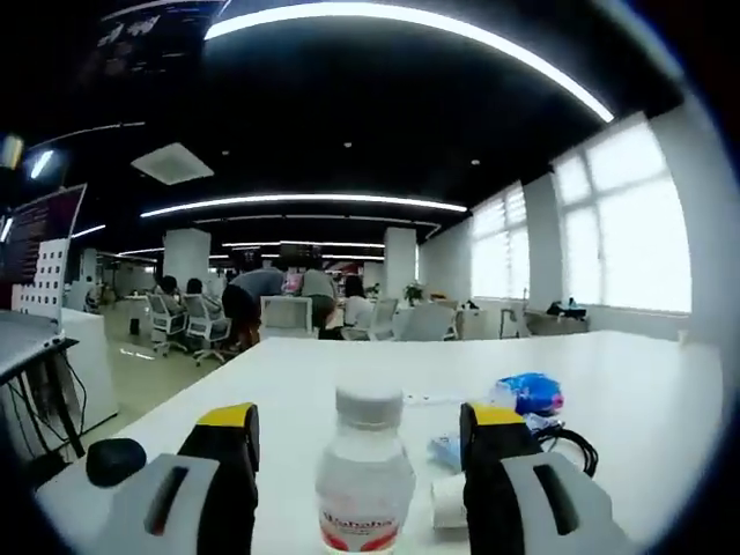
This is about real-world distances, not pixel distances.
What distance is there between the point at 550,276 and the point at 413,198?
2989 mm

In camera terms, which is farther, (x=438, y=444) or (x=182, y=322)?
(x=182, y=322)

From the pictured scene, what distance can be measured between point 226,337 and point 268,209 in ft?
10.343

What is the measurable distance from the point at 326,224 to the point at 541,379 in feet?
17.954

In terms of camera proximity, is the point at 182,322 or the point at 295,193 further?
the point at 295,193

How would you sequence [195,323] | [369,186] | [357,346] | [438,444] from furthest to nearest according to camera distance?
[369,186]
[195,323]
[357,346]
[438,444]

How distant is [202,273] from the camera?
176.42 inches

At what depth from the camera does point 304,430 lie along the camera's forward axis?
340mm

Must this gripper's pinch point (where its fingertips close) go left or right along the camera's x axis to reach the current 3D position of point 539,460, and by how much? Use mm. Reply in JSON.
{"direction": "right", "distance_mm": 54}

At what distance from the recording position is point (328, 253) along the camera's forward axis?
5.287 metres

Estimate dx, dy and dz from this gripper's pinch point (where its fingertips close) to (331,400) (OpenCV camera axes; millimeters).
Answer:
(-71, 173, 340)

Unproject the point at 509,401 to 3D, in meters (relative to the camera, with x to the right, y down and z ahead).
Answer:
(0.259, 0.200, 0.356)

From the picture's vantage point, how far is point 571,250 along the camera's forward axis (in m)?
2.068

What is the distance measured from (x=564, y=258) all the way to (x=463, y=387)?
2.753m

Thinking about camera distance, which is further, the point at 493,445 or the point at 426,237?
the point at 426,237

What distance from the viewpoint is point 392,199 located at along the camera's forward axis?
14.471ft

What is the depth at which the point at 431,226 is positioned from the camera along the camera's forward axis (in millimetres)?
5610

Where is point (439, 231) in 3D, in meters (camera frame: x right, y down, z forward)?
(1.817, -1.507, 5.769)

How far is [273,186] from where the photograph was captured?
3995mm

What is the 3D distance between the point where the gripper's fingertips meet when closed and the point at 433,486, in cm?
21.0

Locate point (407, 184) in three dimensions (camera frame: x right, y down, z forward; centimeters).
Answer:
(72.5, -193.4, 403.3)

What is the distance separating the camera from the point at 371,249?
5.416m

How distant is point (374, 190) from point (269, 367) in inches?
167.03

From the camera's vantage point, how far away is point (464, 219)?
518.3 centimetres

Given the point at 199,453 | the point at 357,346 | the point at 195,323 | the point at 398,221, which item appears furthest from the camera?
the point at 398,221

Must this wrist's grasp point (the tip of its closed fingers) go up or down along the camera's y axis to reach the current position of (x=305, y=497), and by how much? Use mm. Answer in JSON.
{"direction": "down", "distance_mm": 175}

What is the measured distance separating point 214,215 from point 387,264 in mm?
4085
